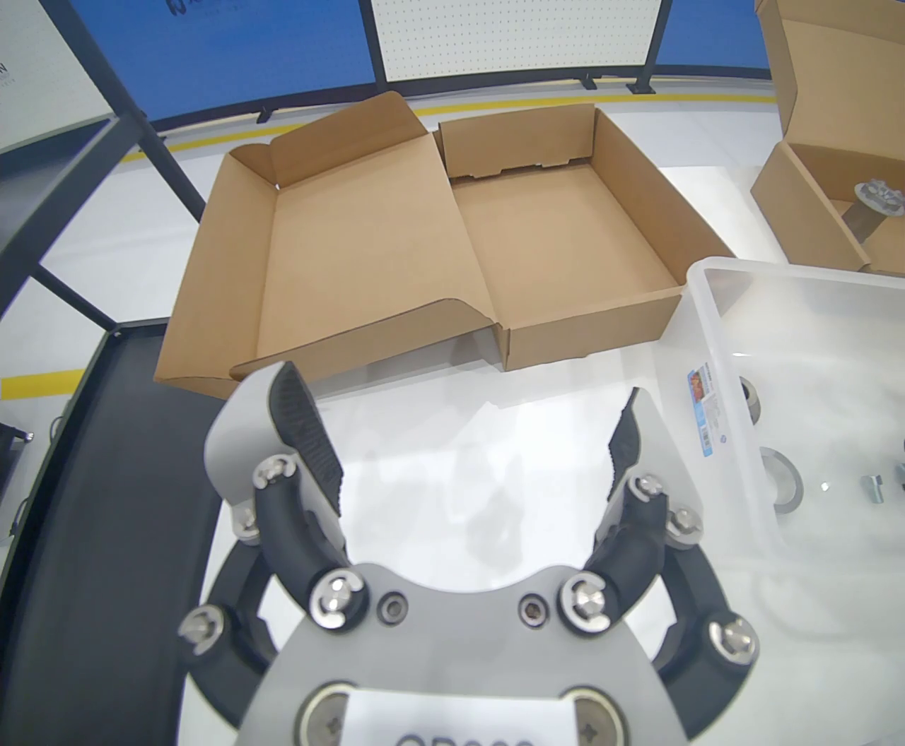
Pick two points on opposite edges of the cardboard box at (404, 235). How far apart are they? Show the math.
True size ≈ 43.9 cm
Opposite edges: (190, 256), (691, 207)
Size in the image = √((691 - 190)² + (256 - 207)²) = 503 px
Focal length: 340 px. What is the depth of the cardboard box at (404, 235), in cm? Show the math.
Distance = focal length × true size / size in the image = 340 × 43.9 / 503 = 29.7 cm
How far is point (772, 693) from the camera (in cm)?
18.0
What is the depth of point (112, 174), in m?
1.341
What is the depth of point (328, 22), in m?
1.177
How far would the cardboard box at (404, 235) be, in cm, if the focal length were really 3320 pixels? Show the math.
Distance = focal length × true size / size in the image = 3320 × 43.9 / 503 = 289.8 cm
